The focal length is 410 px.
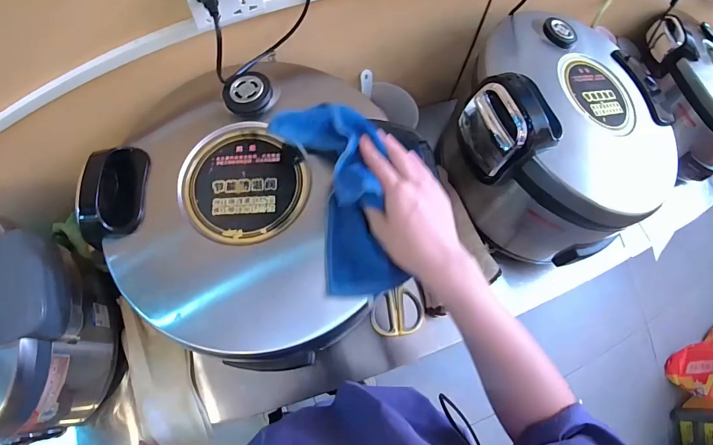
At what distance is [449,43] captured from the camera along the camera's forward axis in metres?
0.726

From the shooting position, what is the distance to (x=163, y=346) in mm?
657

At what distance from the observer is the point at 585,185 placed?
59.9 cm

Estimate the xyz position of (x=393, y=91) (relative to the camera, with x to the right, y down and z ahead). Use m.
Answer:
(0.075, -0.248, 0.743)

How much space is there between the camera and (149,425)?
0.608 meters

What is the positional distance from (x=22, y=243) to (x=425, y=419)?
1.892ft

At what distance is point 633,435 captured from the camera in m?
1.355

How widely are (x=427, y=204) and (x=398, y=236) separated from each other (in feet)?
0.142

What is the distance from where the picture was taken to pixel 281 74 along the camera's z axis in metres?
0.560

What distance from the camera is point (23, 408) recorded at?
0.383 meters

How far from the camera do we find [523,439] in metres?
0.360

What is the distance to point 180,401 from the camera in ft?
2.103

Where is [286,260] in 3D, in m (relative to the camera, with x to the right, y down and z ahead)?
(-0.125, 0.069, 0.721)

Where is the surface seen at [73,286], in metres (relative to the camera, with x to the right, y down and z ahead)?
(-0.406, 0.085, 0.480)
